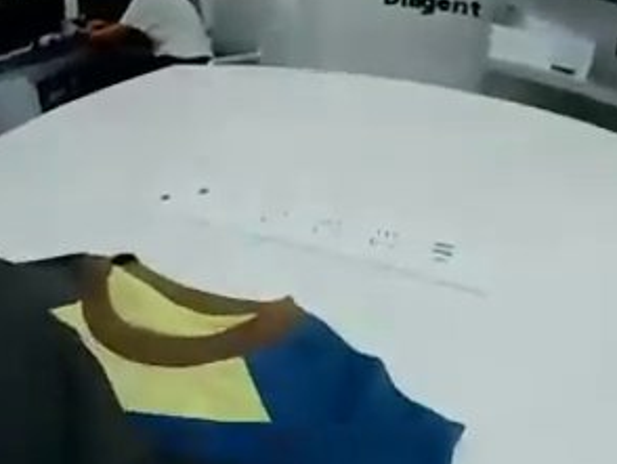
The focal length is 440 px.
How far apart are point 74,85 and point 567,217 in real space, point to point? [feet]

7.0

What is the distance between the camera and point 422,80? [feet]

7.7

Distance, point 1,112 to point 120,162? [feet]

6.5

